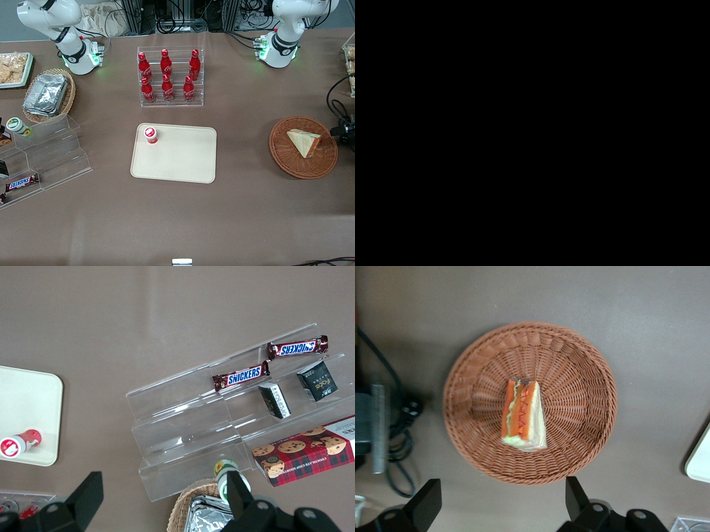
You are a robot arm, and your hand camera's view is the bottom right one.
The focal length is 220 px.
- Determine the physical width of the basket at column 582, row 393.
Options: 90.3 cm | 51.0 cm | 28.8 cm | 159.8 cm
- 28.8 cm
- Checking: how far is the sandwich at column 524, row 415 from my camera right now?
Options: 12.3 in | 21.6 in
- 12.3 in
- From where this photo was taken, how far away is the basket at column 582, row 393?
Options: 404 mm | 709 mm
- 404 mm
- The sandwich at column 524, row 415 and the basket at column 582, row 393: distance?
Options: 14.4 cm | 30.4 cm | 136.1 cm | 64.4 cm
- 14.4 cm
